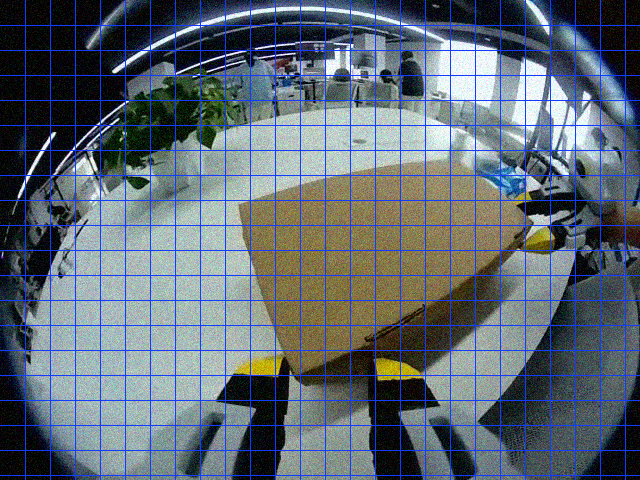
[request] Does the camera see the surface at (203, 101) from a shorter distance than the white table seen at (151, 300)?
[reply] no
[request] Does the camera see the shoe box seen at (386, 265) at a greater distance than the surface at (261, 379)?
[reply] yes
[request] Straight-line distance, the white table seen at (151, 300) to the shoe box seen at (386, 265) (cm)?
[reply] around 30.4 centimeters
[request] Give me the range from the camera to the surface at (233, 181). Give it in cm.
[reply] around 39.8 centimeters
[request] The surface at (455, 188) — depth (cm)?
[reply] around 18.1 centimeters
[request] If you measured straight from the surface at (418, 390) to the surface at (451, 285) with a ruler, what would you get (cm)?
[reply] around 7.1 centimeters
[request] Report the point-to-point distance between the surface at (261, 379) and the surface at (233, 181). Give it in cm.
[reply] around 42.7 centimeters
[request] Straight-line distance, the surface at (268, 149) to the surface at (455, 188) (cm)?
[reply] around 50.2 centimeters
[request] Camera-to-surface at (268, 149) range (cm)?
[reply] around 50.9 centimeters
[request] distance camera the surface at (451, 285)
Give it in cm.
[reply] around 11.5 centimeters
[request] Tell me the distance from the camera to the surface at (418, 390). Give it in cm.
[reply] around 7.0 centimeters
